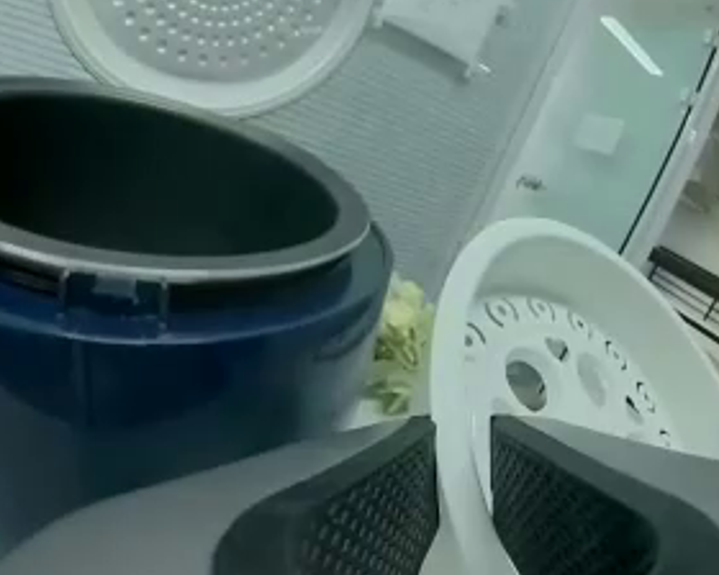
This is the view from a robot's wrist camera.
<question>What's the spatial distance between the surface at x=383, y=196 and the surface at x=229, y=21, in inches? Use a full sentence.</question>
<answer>A string stretched from the surface at x=383, y=196 to the surface at x=229, y=21 would measure 35.4 inches.</answer>
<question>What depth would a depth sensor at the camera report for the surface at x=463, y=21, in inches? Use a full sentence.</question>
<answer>The distance between the lens and the surface at x=463, y=21 is 35.2 inches.</answer>
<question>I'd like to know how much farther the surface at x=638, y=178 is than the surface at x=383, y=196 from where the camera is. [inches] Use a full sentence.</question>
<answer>The distance from the camera to the surface at x=638, y=178 exceeds that to the surface at x=383, y=196 by 13.9 inches.</answer>
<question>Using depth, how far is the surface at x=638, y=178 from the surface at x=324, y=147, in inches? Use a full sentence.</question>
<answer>Between the surface at x=638, y=178 and the surface at x=324, y=147, the distance is 59.8 inches.</answer>
